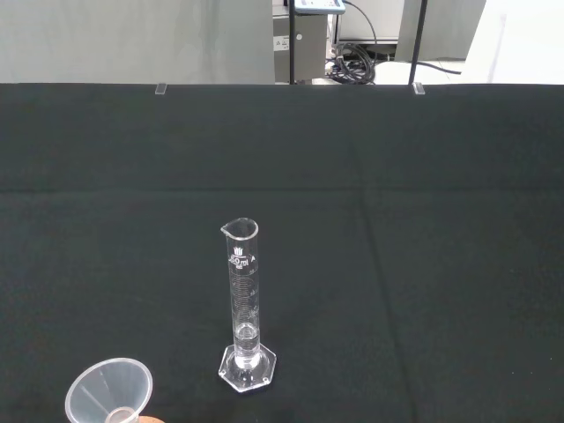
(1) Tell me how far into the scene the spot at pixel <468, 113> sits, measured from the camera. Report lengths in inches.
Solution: 38.7 in
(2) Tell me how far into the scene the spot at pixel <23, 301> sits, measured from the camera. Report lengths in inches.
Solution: 24.8 in
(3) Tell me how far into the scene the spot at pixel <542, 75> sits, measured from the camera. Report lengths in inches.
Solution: 56.8 in
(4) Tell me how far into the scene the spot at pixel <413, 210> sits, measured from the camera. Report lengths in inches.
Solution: 30.4 in
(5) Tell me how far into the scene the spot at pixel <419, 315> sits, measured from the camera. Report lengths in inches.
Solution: 24.7 in
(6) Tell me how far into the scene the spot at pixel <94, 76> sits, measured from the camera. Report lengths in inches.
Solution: 54.7 in
